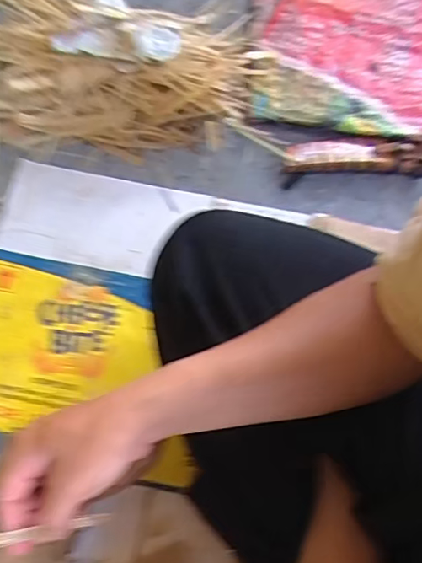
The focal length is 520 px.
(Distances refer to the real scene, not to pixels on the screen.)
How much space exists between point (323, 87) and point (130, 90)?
29.1cm

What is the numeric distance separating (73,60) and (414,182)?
1.643 ft

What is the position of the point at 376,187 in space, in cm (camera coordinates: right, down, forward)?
(23.4, -13.0, 78.0)

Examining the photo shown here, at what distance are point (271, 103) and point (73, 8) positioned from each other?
0.977 feet

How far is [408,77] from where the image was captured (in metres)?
0.86

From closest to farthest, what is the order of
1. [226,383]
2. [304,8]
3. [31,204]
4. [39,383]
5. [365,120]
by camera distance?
1. [226,383]
2. [39,383]
3. [31,204]
4. [365,120]
5. [304,8]

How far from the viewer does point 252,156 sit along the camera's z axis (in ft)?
2.59

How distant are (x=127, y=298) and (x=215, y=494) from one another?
0.954 ft

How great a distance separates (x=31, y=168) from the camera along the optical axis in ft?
2.49

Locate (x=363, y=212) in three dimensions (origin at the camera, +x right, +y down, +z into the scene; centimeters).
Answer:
(21.1, -9.2, 75.7)

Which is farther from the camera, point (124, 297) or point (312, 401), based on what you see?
point (124, 297)

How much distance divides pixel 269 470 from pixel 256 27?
70.1 cm

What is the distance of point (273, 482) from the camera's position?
18.99 inches

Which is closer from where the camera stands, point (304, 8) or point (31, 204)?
point (31, 204)

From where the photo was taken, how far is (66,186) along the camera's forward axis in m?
0.74

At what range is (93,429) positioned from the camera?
0.36 meters

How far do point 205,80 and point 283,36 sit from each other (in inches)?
7.79

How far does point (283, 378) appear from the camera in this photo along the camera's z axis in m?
0.40

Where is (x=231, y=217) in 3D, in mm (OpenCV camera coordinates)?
(20, -62, 546)

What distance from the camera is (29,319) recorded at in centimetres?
66.0

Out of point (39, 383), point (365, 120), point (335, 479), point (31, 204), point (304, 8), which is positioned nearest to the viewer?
point (335, 479)

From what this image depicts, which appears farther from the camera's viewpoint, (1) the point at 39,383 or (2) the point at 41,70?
(2) the point at 41,70

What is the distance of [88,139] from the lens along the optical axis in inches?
30.49
